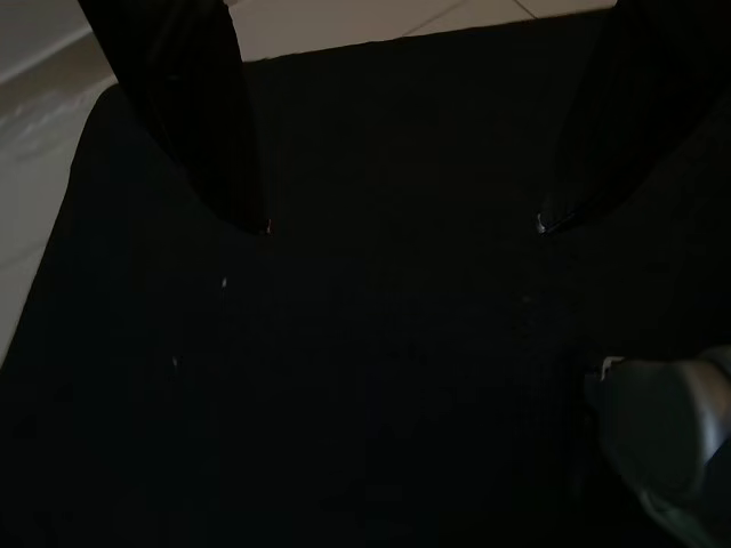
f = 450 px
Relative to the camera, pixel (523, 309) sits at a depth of thirty-nine centimetres.
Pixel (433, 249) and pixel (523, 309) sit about ten centimetres from each other.
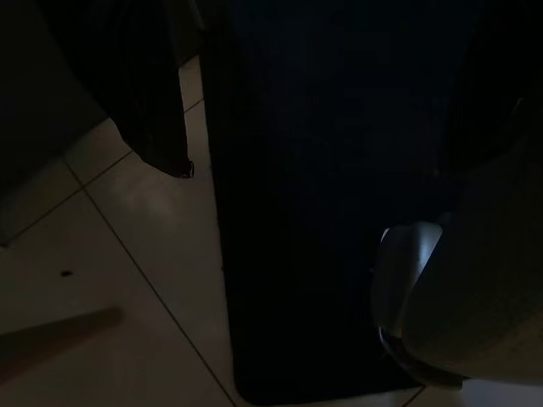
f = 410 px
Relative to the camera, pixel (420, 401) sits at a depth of fifty-five centimetres.
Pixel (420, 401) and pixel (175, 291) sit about forty centimetres from each other.
